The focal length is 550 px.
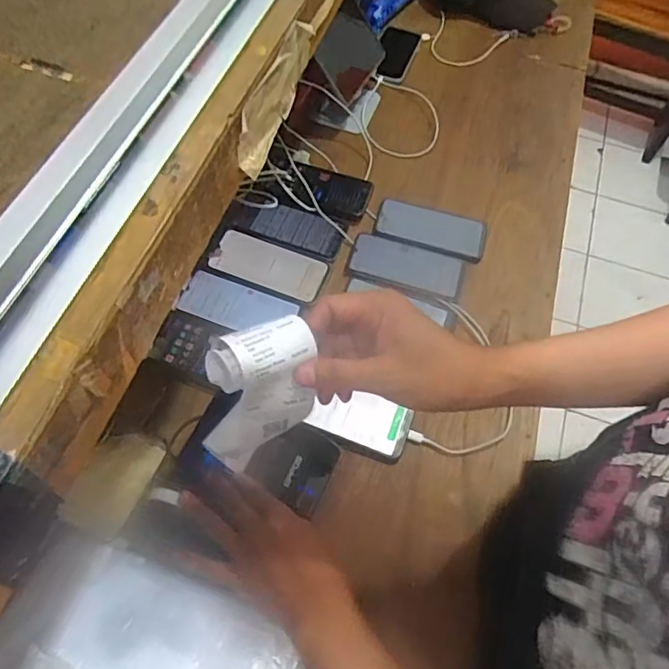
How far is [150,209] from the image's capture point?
32.0cm

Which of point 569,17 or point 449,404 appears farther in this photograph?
point 569,17

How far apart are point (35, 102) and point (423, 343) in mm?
299

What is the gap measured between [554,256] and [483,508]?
0.395 metres

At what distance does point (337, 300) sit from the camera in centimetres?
37.4

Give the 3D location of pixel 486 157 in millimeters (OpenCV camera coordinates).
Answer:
(256, -298, 924)

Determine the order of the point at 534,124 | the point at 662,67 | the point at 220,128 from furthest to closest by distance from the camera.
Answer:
the point at 662,67
the point at 534,124
the point at 220,128

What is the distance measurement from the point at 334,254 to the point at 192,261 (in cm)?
43.3

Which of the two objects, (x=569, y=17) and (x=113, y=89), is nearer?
(x=113, y=89)

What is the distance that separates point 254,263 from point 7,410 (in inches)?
21.20

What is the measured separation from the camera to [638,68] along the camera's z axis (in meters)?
2.006

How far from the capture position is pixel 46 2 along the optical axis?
413 millimetres

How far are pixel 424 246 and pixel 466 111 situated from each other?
32.0 cm

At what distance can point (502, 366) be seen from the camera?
0.365m

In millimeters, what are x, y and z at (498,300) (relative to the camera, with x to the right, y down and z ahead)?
(232, -49, 778)

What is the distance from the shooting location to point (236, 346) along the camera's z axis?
35.1 cm

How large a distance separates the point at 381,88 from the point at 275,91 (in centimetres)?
63.4

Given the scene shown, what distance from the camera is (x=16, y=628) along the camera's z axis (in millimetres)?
540

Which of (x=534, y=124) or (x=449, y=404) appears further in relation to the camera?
(x=534, y=124)

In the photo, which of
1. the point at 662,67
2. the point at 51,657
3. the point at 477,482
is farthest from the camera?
the point at 662,67

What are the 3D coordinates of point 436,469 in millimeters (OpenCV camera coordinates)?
(123, 163, 663)

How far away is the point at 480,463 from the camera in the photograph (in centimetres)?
66.4

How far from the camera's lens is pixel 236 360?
0.351m
